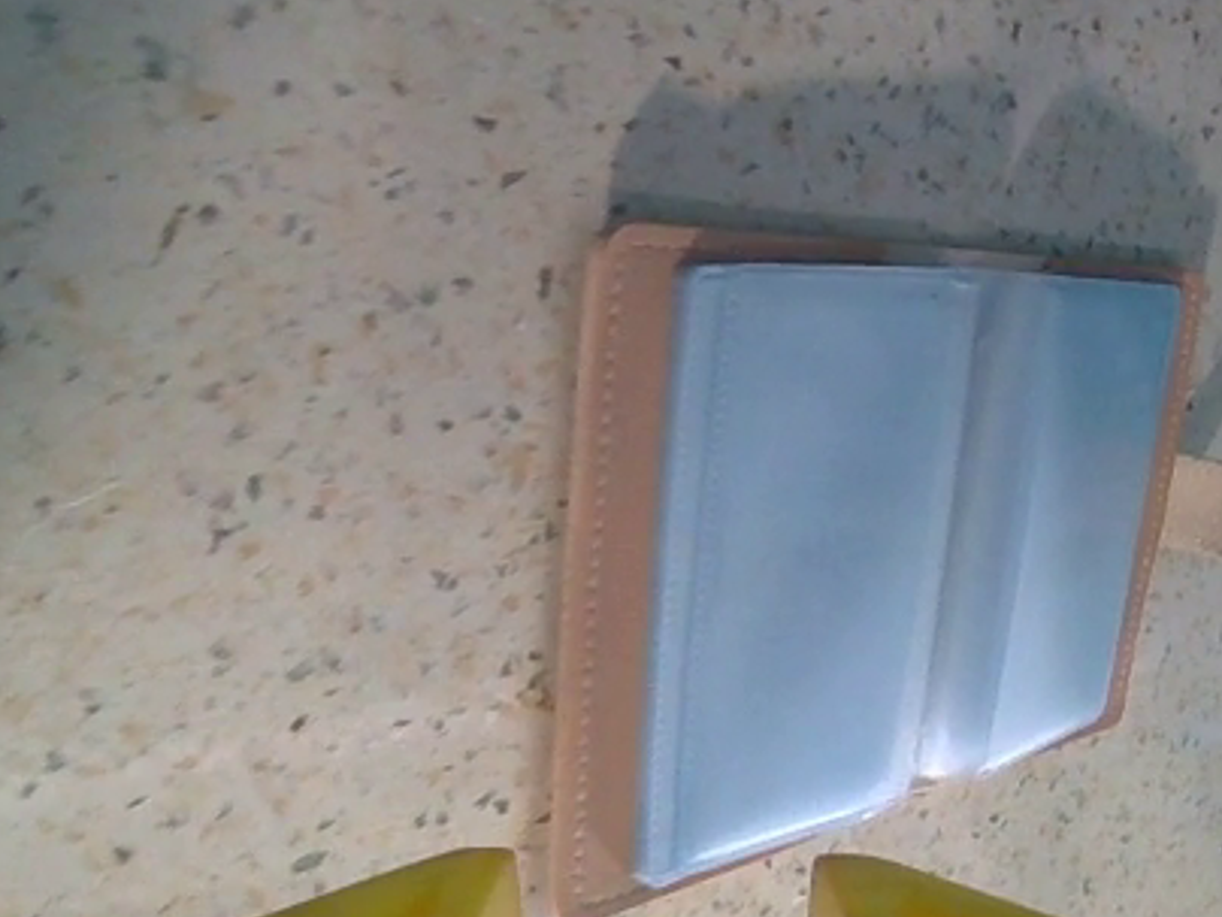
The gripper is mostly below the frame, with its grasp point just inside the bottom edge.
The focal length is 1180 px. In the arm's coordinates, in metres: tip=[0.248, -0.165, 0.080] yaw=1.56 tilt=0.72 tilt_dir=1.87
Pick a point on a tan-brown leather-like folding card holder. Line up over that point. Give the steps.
Tan-brown leather-like folding card holder: at (890, 561)
Spot straight below the gripper: (299, 640)
Error right in the image ≈ 0.096 m
Error up in the image ≈ -0.008 m, ignoring height (the point only appears above the landing spot because of the viewpoint)
Image right, in the arm's axes = (cos(yaw), sin(yaw)) = (cos(1.56), sin(1.56)) = (0.011, 1.000)
Image up, in the arm's axes = (-sin(yaw), cos(yaw)) = (-1.000, 0.011)
Move = error right × image right + error up × image up = 0.096 × (0.011, 1.000) + (-0.008) × (-1.000, 0.011) = (0.009, 0.096) m
New position = tip + move = (0.248, -0.165) + (0.009, 0.096) = (0.257, -0.069) m
Distance to move = √(0.009² + 0.096²) = 0.096 m
Lined up before the move (within 0.02 m)? 0.096 ≥ 0.02, so no
